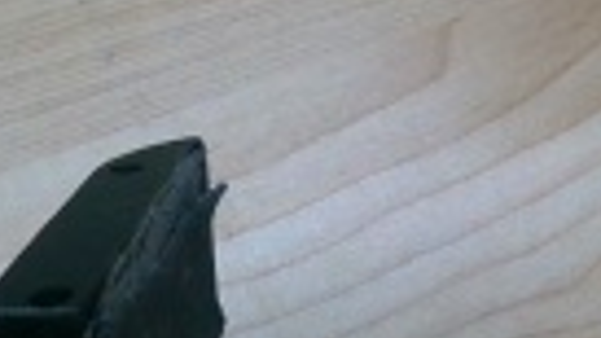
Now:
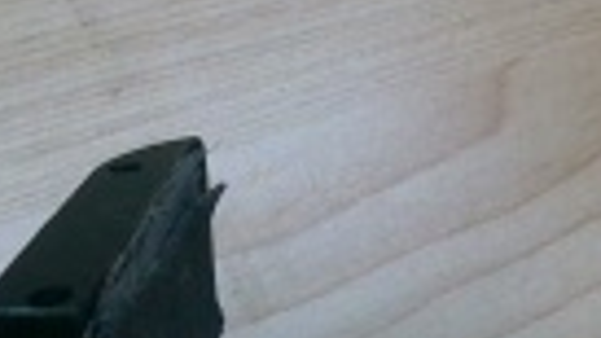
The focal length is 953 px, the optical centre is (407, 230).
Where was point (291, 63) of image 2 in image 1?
[260, 28]
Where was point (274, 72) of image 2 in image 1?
[245, 36]
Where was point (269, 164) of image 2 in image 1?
[242, 111]
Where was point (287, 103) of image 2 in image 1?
[256, 61]
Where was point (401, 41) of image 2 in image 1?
[356, 6]
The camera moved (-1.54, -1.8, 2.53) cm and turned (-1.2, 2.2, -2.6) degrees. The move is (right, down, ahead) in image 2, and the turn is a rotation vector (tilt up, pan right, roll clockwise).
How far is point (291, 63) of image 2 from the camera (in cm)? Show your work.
In image 1: (260, 28)
Lens distortion: small
Without the rotation = (260, 28) rotated by (1.2, -2.2, 2.6) degrees = (231, -2)
Parallax in y = -2 - 63 = -65 px
Pixels from centre = -2 - 230 = -232 px
Depth = (focal length * move down - pixels from centre * move ahead) / parallax = (953 * (-1.8) - (-232) * 2.53) / (-65) = (-1715.4 - (-586.96)) / (-65) = -1128.44 / (-65) = 17.4 cm
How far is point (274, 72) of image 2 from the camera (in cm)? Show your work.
In image 1: (245, 36)
Lens distortion: small
Without the rotation = (245, 36) rotated by (1.2, -2.2, 2.6) degrees = (216, 6)
Parallax in y = 6 - 72 = -66 px
Pixels from centre = 6 - 230 = -224 px
Depth = (focal length * move down - pixels from centre * move ahead) / parallax = (953 * (-1.8) - (-224) * 2.53) / (-66) = (-1715.4 - (-566.72)) / (-66) = -1148.68 / (-66) = 17.4 cm
